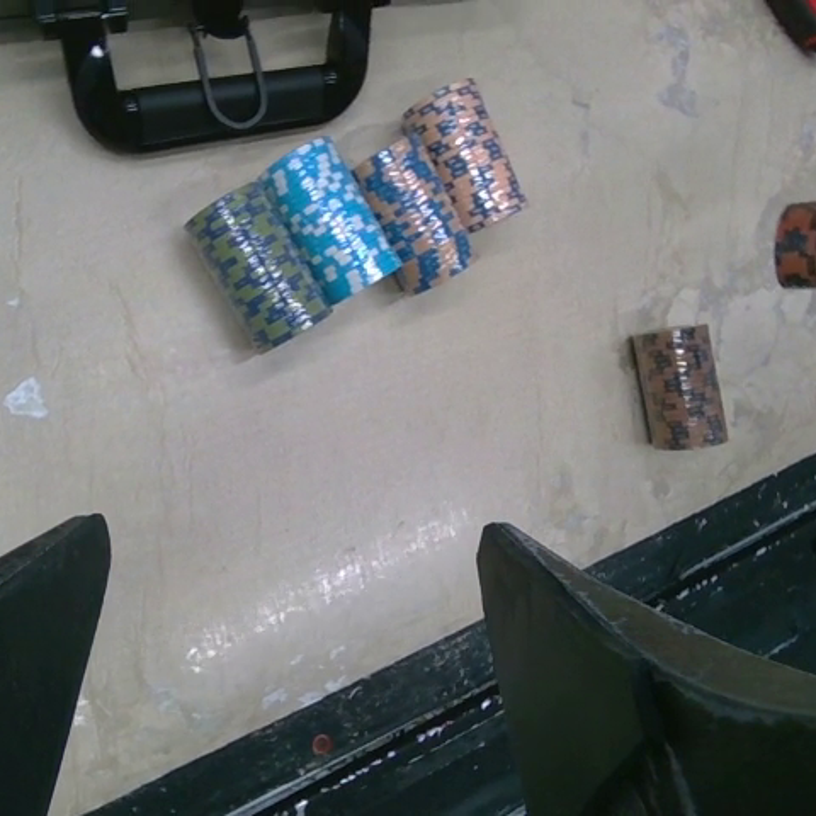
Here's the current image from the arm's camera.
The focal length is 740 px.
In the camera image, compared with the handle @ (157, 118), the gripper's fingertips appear lower.
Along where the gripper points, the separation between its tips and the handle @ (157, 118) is 0.223 meters.
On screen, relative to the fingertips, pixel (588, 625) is lower.
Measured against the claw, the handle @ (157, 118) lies left.
